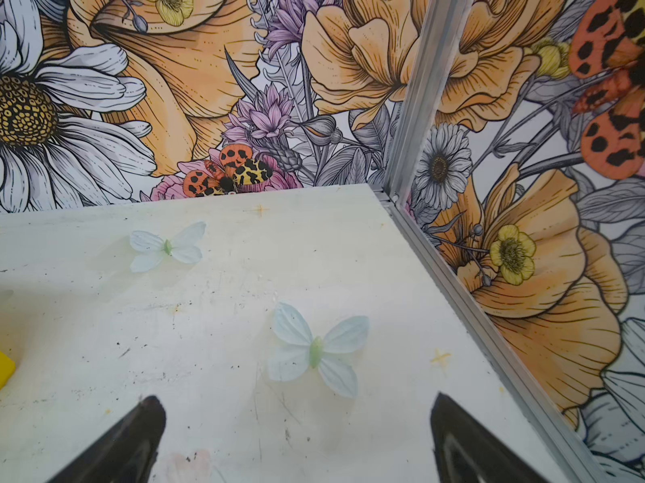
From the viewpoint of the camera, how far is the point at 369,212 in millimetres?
433

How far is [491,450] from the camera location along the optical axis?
0.223 feet

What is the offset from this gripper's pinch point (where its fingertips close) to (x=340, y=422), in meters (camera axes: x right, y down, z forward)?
(0.024, 0.086, 0.130)

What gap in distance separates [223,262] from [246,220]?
0.083 m

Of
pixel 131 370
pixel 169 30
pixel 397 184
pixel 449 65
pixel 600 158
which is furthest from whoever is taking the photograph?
pixel 397 184

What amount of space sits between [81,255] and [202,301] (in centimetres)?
18.5

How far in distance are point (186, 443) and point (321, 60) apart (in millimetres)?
436

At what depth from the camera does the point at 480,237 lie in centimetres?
37.8

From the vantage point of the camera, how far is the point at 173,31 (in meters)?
0.322

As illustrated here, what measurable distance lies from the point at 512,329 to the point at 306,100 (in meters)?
0.390

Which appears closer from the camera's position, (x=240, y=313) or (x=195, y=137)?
(x=240, y=313)

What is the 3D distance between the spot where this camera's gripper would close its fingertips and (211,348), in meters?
0.194

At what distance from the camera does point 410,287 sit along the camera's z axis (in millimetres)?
334

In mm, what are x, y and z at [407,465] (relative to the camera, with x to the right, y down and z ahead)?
(63, 159, 206)

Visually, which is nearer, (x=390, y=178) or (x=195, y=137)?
(x=195, y=137)

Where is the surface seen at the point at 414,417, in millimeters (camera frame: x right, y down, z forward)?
(76, 139, 232)

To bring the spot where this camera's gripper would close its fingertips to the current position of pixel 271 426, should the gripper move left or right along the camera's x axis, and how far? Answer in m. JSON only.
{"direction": "left", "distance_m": 0.032}

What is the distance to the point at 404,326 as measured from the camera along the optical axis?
29.4 centimetres

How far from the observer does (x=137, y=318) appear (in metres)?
0.266

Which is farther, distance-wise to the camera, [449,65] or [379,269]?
[449,65]

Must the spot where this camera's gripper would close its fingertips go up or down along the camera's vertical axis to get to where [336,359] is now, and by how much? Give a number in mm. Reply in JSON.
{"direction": "down", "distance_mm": 53}

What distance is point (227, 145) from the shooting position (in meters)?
0.417

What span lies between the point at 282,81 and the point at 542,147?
31.3 centimetres

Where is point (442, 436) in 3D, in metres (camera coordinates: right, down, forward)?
(0.037, 0.057, 0.086)

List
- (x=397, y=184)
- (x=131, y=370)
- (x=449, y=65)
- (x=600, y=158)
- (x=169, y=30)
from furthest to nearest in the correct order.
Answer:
(x=397, y=184) → (x=449, y=65) → (x=169, y=30) → (x=600, y=158) → (x=131, y=370)

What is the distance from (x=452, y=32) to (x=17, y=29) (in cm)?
51.5

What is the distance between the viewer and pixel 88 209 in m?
0.386
